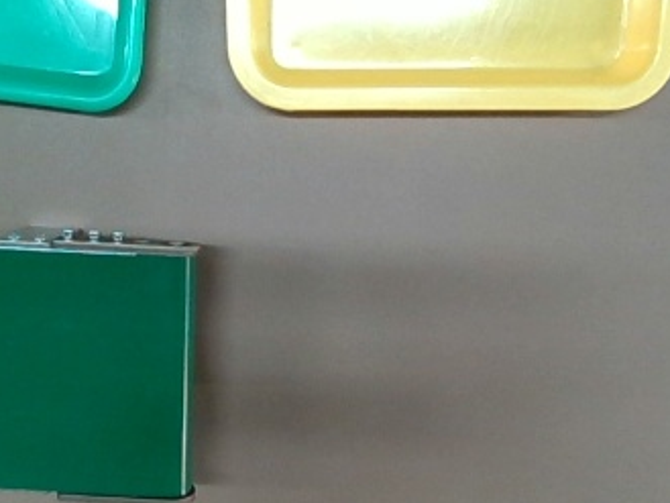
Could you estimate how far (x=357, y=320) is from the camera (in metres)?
0.521

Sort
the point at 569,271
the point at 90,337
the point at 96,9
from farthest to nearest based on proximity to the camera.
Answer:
1. the point at 569,271
2. the point at 96,9
3. the point at 90,337

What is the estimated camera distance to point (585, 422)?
21.08 inches

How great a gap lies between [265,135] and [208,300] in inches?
4.44

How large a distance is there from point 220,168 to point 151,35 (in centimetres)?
9.0

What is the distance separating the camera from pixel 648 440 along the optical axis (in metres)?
0.539

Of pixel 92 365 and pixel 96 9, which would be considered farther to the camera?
pixel 96 9

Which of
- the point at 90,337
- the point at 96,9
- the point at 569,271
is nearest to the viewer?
the point at 90,337

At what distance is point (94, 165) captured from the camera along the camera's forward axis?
0.501 metres

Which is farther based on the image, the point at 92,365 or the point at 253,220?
the point at 253,220

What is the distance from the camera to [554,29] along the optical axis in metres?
0.495

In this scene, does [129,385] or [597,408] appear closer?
[129,385]

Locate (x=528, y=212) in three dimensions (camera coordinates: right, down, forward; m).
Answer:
(0.124, -0.024, 0.512)

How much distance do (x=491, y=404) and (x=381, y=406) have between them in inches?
2.94

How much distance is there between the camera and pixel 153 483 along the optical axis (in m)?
0.464

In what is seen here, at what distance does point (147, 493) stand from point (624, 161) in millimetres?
362

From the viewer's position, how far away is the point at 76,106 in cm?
47.5

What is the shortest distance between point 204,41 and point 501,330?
10.43 inches

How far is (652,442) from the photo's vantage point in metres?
0.539

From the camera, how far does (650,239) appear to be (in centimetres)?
51.7

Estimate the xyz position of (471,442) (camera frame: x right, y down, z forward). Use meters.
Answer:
(0.094, 0.132, 0.536)

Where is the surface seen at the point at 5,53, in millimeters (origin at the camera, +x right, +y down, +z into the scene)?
(-203, -121, 488)

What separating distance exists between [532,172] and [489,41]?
85 mm
